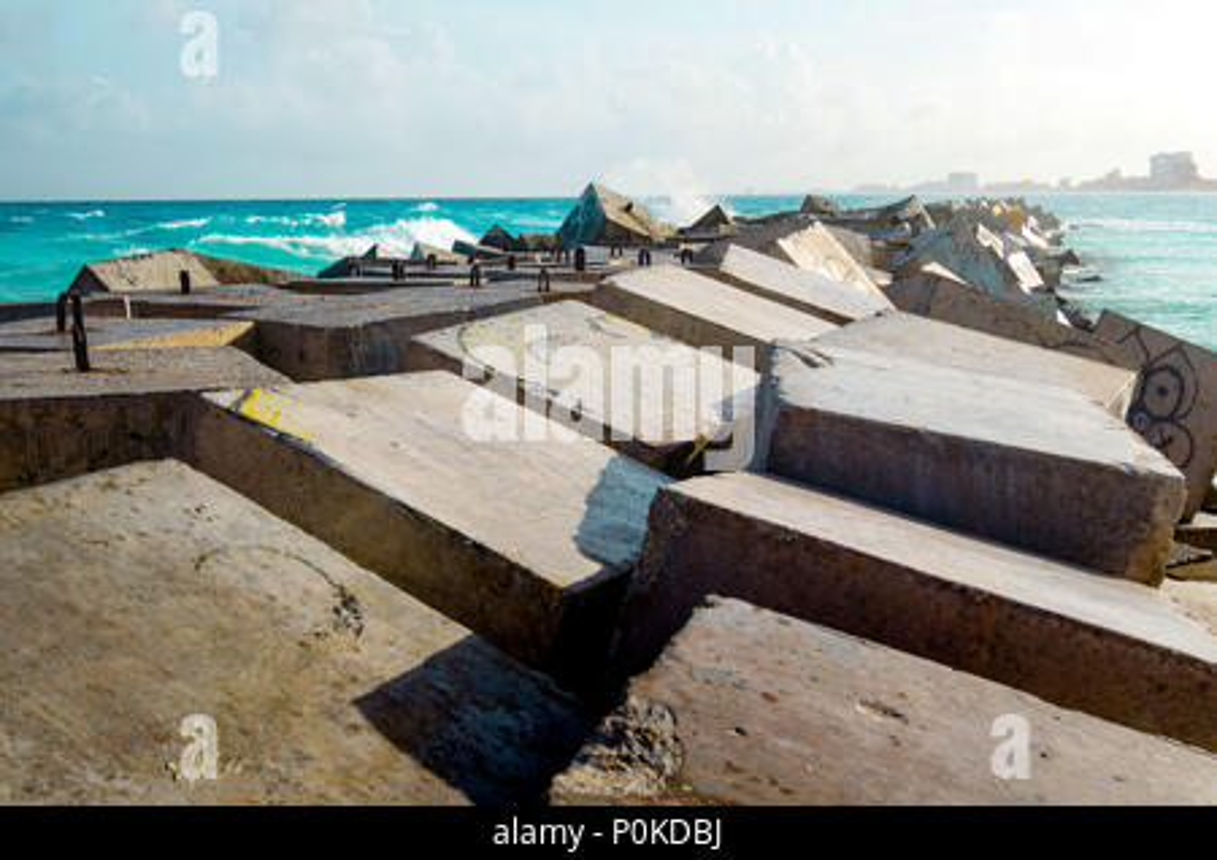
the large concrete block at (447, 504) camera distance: 397.9 cm
